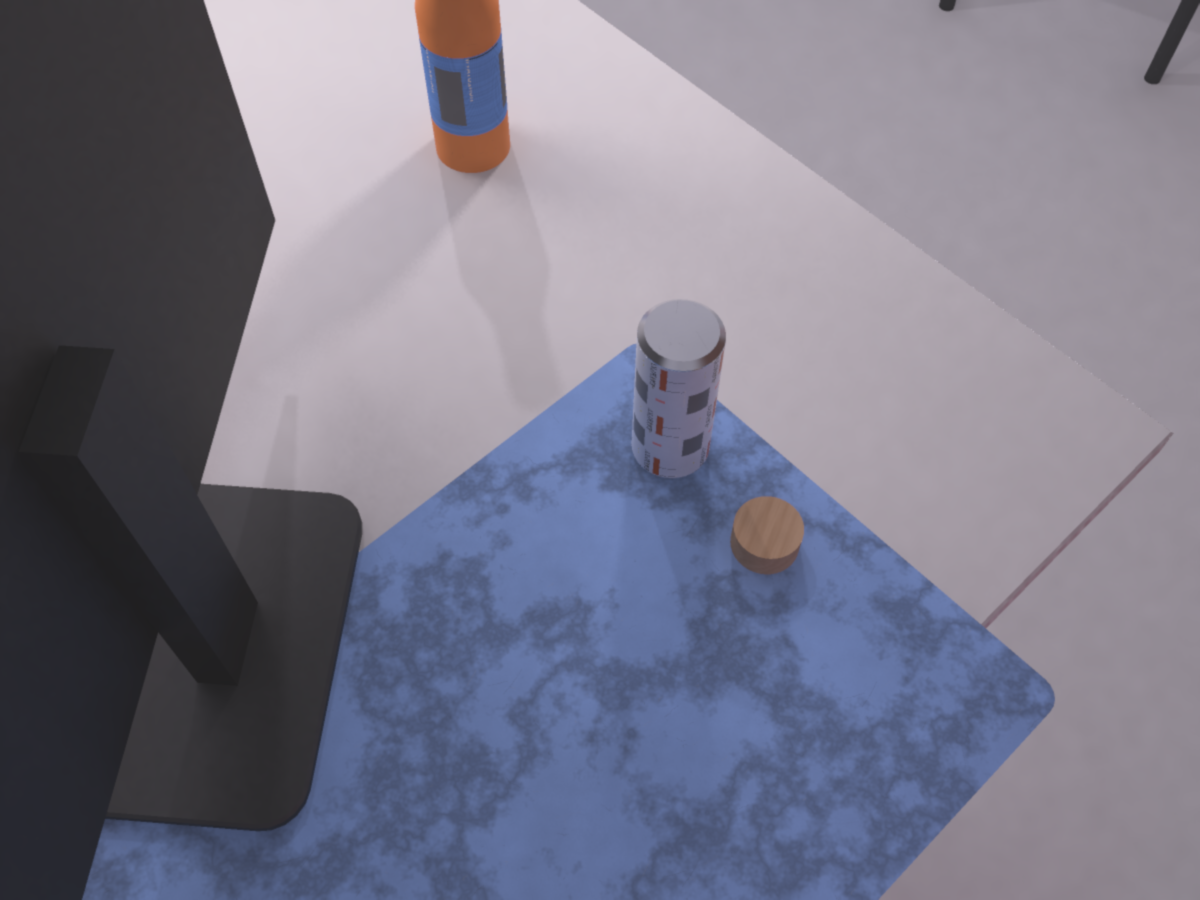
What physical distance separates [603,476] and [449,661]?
163 mm

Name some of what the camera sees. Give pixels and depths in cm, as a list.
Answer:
- monitor (96, 477): 53.3 cm
- can (676, 386): 73.4 cm

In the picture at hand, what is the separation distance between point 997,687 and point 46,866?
1.756 feet

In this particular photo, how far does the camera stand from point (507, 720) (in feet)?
2.44

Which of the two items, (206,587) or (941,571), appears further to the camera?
(941,571)

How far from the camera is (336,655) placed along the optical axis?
76.0cm

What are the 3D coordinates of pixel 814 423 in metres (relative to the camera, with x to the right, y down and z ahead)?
(0.149, -0.018, 0.857)

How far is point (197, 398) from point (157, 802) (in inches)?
9.19

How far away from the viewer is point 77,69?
0.55 meters

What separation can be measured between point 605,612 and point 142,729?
0.939ft

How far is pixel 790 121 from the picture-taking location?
2.09 meters

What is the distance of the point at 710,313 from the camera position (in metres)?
0.74

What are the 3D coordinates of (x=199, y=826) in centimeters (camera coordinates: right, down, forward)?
(-23.0, 21.6, 70.9)

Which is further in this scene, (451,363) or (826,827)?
(451,363)

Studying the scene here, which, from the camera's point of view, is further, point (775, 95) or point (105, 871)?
point (775, 95)

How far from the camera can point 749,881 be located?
696mm

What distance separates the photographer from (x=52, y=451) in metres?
0.52

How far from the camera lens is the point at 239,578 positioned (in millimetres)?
734
